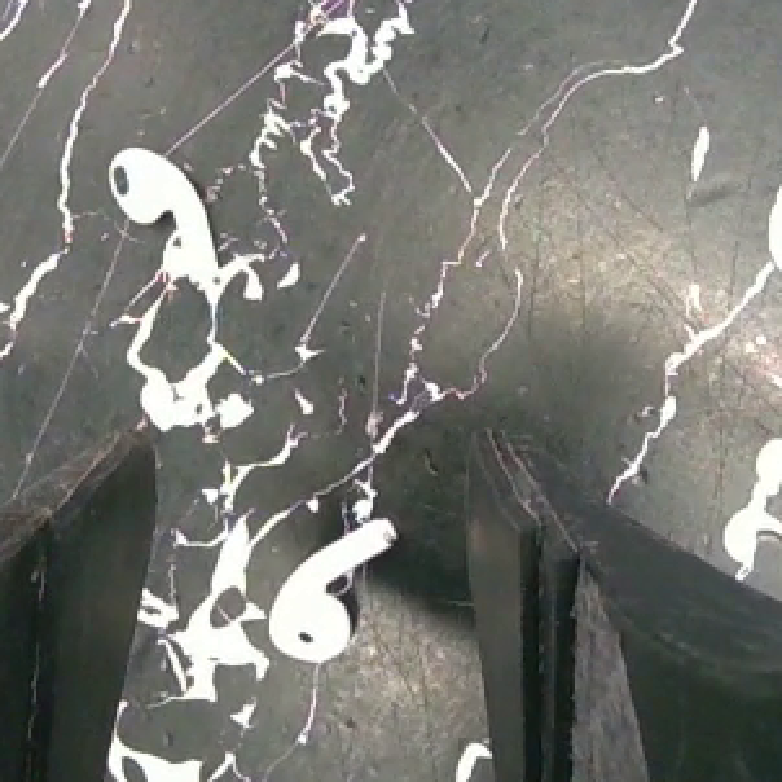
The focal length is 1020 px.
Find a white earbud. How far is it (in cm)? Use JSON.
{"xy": [306, 614], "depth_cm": 20.5}
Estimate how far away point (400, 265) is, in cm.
20.9
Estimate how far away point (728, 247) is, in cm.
19.7
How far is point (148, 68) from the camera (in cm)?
22.2
